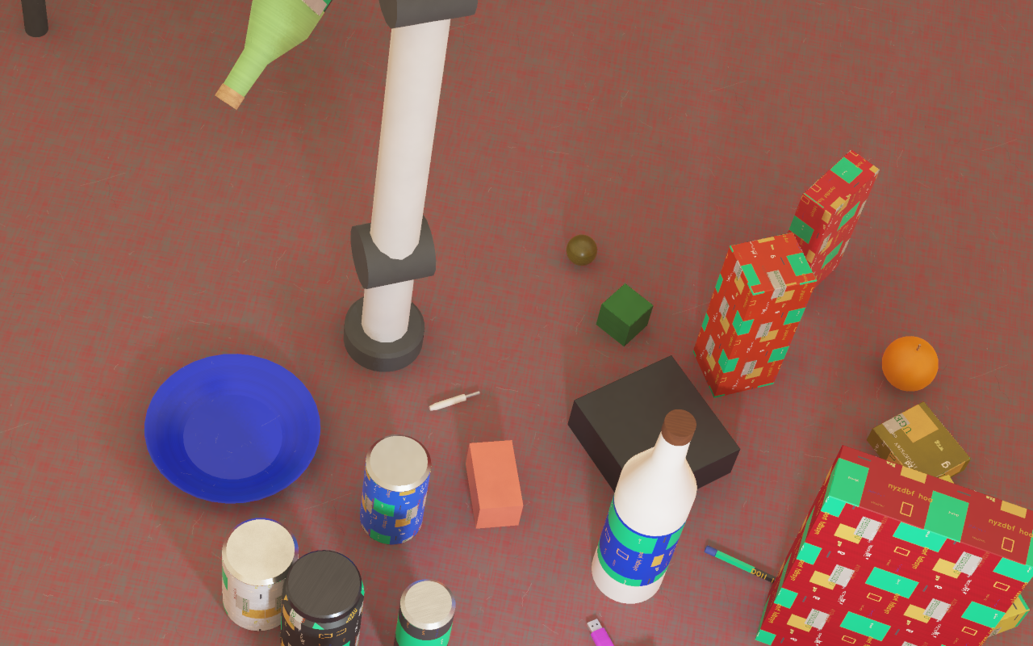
The estimated depth of the plug at (452, 400) from the camera is 2.14 m.
distance from the can at (395, 488) to the plug at (452, 400) is roughly 0.22 m
The block at (494, 484) is at a depth of 2.05 m.
